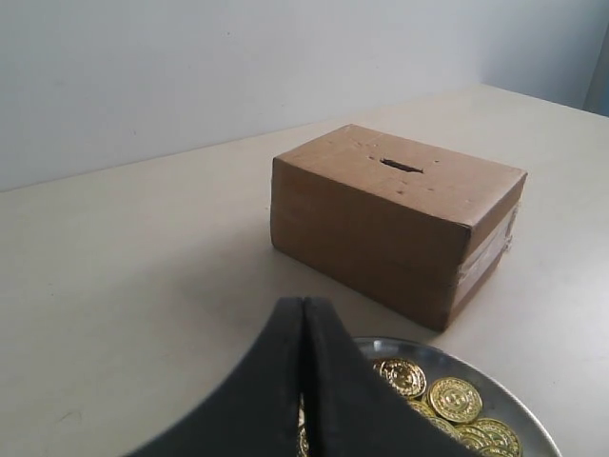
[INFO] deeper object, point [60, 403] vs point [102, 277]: point [102, 277]
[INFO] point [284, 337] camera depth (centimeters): 9.3
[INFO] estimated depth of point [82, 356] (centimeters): 36.8
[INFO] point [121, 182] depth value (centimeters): 62.7
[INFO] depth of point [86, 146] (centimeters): 62.8
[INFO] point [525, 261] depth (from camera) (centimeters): 48.2
